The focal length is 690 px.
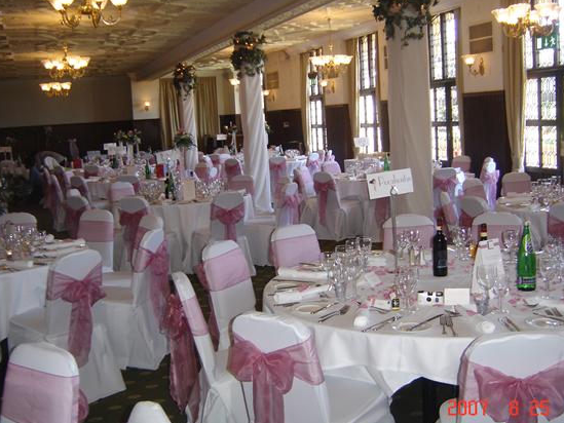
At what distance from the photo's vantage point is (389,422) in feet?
11.0

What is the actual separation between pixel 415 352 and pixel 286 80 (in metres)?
19.0

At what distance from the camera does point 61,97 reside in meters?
25.6

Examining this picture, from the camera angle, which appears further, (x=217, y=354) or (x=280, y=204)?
(x=280, y=204)

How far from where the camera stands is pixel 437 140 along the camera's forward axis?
14381 mm

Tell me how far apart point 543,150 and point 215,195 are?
615 cm

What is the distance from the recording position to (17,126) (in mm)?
25220

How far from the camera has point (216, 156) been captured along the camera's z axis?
1698 cm

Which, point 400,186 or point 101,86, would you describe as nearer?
point 400,186

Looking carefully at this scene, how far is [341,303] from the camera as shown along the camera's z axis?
11.9 feet

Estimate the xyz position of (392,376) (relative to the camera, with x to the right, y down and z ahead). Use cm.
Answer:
(53, 78, 328)

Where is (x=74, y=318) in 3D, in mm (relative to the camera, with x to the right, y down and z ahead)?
(-1355, 701, 4515)

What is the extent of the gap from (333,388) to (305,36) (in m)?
15.2

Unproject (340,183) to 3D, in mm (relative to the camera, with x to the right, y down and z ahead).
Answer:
(877, -423, 10331)

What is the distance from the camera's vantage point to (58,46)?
1584cm

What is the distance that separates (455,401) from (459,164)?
9.65 metres

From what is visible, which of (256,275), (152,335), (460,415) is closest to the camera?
(460,415)

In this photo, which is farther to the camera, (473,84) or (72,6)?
(473,84)

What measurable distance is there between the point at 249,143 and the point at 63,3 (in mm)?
4745

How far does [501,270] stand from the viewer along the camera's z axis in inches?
135

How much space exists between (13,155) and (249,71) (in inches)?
648

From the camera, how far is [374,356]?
318 cm

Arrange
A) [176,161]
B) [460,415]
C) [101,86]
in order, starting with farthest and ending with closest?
[101,86]
[176,161]
[460,415]
